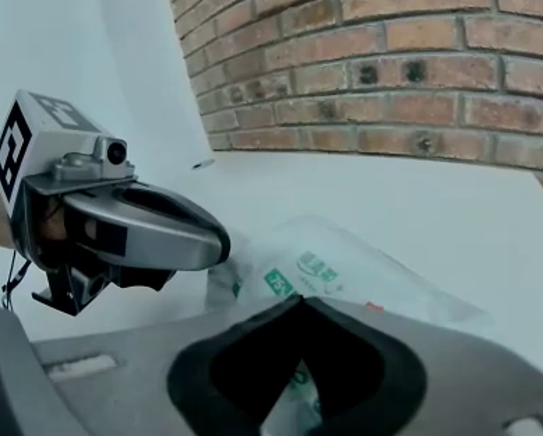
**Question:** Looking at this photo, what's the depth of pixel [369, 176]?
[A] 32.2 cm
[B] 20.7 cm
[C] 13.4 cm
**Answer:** A

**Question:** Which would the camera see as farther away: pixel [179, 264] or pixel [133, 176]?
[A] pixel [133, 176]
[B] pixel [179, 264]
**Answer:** A

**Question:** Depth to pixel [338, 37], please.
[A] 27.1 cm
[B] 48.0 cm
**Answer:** A

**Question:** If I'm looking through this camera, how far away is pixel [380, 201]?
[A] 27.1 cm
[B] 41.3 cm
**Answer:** A

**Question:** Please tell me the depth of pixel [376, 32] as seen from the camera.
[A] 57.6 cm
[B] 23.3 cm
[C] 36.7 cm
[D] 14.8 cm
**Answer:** B

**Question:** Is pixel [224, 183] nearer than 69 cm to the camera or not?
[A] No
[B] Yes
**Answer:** B

